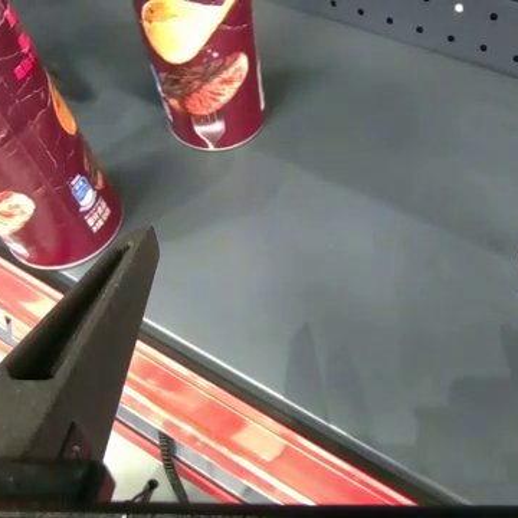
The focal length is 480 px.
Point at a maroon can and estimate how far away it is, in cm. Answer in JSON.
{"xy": [197, 30], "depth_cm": 23.6}
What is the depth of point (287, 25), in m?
0.370
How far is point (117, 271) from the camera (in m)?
0.102
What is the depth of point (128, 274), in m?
0.103
